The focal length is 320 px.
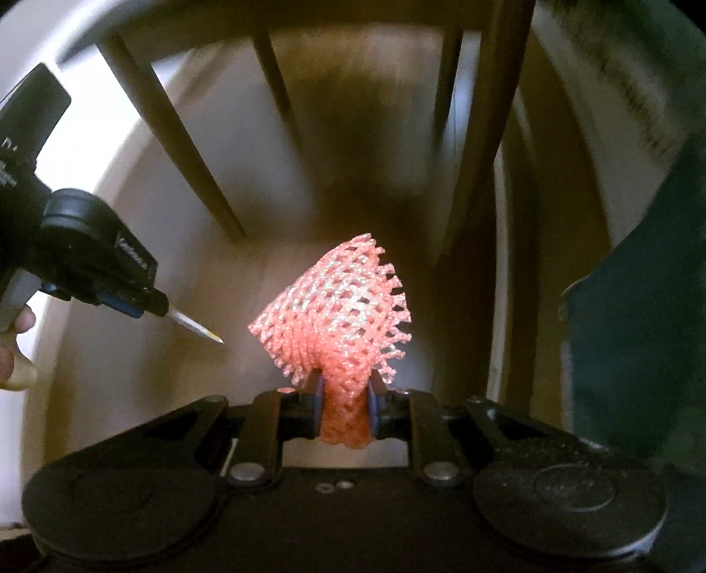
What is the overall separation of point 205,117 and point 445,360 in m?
0.83

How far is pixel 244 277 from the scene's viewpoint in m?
0.55

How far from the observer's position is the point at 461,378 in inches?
17.47

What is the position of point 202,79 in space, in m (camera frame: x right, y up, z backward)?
(-0.456, 0.704, -0.798)

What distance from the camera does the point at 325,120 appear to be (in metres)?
0.65

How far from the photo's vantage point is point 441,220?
1.743 ft

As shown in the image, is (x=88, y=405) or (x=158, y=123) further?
(x=88, y=405)

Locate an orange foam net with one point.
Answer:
(338, 313)

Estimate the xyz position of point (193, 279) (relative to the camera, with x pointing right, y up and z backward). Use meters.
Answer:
(-0.286, 0.039, -0.569)

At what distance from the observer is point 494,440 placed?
0.06m

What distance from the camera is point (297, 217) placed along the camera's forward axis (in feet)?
1.88

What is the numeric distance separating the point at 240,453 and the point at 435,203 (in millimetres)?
550

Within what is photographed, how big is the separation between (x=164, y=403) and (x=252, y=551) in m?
0.57

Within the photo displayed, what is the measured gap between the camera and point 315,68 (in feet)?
2.39

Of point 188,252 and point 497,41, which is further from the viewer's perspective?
point 188,252

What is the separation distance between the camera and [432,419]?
0.08 m

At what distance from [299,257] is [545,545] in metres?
0.54

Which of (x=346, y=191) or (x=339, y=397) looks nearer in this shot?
(x=339, y=397)
